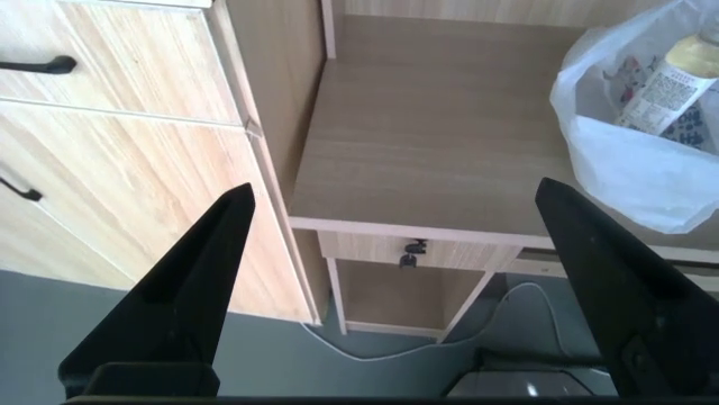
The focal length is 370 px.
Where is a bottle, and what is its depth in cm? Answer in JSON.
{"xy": [685, 74], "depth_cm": 44.6}
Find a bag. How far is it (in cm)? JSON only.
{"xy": [645, 173], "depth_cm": 41.5}
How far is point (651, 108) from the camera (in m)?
0.493
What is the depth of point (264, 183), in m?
0.490
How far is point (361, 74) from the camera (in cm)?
62.5
